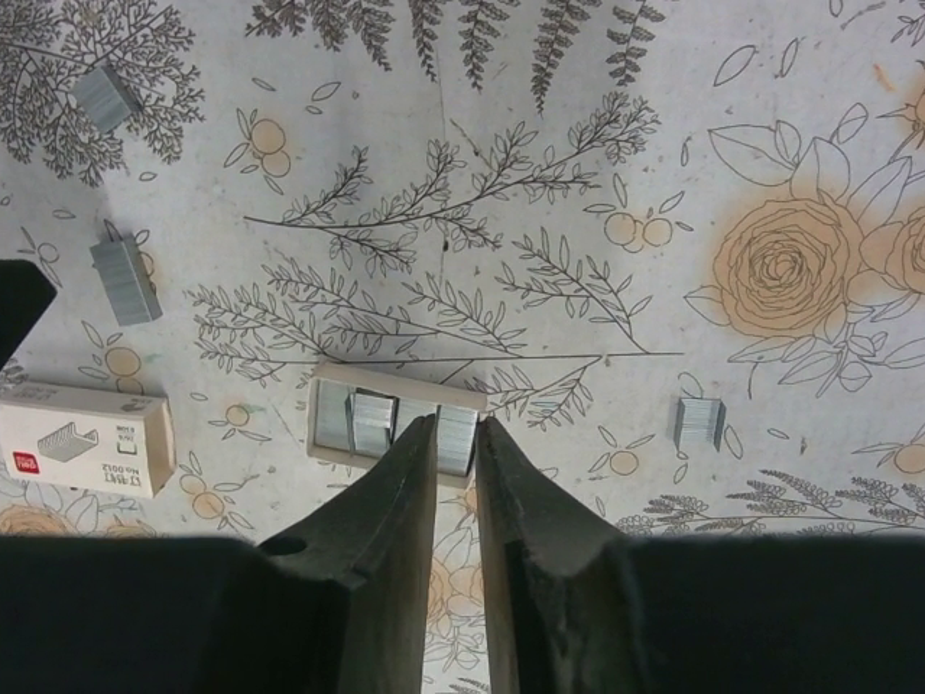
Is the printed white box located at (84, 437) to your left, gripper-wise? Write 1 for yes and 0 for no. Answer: 1
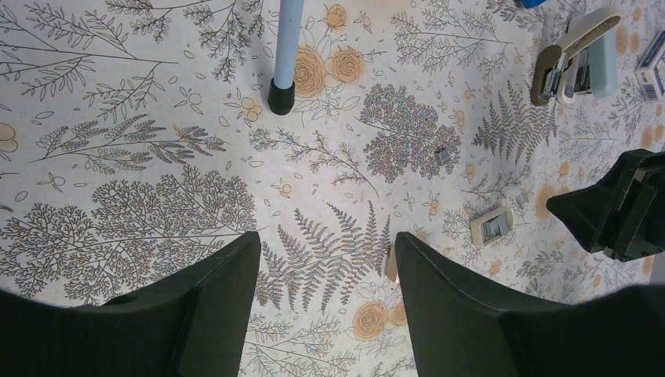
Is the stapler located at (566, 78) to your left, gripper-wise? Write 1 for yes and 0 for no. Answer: 0
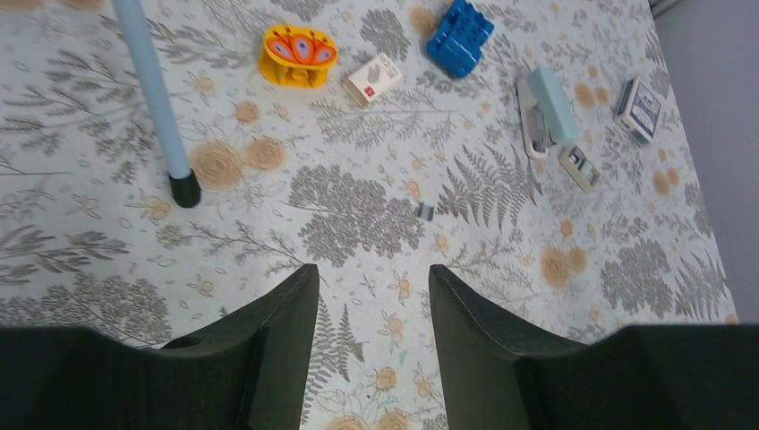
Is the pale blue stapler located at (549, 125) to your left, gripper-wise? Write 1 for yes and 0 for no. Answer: 0
